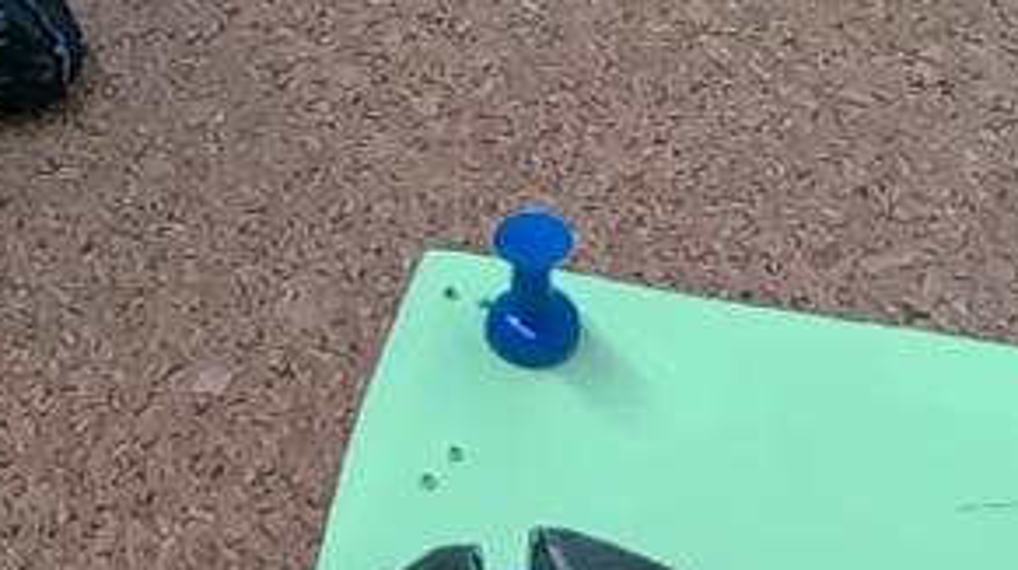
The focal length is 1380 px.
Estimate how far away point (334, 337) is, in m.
0.129
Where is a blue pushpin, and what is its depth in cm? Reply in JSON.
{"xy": [529, 291], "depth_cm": 12.3}
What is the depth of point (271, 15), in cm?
15.9
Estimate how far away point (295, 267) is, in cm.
13.5
